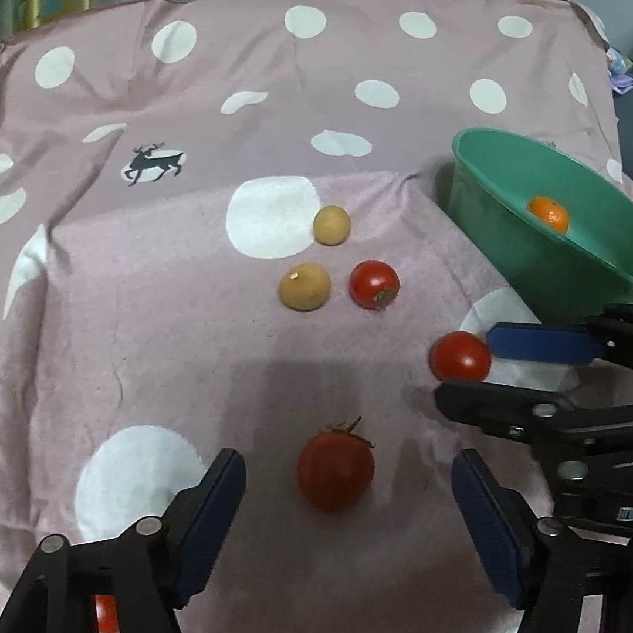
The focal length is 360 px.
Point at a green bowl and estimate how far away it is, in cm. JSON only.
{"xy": [497, 165], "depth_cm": 27.6}
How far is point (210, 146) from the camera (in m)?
0.31
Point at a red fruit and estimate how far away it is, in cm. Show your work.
Position in the image: (337, 464)
Edges: (323, 432), (350, 506)
Apparent size = sqrt((350 - 323)**2 + (506 - 432)**2) = 79 px
Real size ~ 3.0 cm
Depth = focal length * real size / apparent size = 360 * 3.0 / 79 = 13.7 cm
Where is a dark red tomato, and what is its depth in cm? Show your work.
Position in the image: (457, 356)
Edges: (429, 355), (490, 356)
Apparent size = sqrt((490 - 429)**2 + (356 - 355)**2) = 61 px
Real size ~ 3.1 cm
Depth = focal length * real size / apparent size = 360 * 3.1 / 61 = 18.3 cm
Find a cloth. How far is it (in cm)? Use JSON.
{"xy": [86, 329], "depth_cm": 16.9}
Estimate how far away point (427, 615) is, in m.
0.11
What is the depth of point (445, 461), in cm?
15.8
